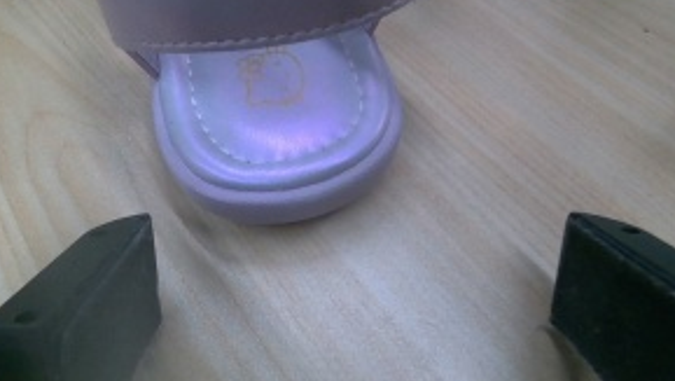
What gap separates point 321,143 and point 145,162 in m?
0.045

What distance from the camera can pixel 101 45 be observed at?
140 millimetres

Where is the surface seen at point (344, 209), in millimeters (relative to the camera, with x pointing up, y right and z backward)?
(-4, 1, -115)

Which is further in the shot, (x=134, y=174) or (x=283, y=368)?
(x=134, y=174)

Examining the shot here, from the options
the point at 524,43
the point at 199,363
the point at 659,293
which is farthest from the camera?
the point at 524,43

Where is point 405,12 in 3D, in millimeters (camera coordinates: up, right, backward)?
(51, 19, -150)

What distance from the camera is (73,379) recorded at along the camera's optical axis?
59 millimetres

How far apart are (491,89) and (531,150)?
0.067ft

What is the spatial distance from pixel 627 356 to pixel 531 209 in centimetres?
4.6

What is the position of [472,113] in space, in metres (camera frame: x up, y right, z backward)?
(0.019, 0.034, -0.131)

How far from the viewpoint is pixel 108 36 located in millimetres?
142

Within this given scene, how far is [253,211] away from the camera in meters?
0.101

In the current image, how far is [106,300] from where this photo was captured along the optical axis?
6.8 cm

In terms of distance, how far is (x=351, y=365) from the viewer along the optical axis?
0.097 m

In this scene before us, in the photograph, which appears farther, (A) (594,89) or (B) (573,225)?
(A) (594,89)

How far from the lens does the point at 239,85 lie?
0.111 meters

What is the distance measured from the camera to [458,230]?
4.45 inches

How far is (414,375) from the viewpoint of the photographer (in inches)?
3.80

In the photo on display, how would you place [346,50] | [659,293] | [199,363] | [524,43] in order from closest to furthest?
[659,293] → [199,363] → [346,50] → [524,43]

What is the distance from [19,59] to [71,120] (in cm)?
2.9

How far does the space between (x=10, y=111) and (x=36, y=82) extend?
1.0 cm

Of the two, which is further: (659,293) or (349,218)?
(349,218)
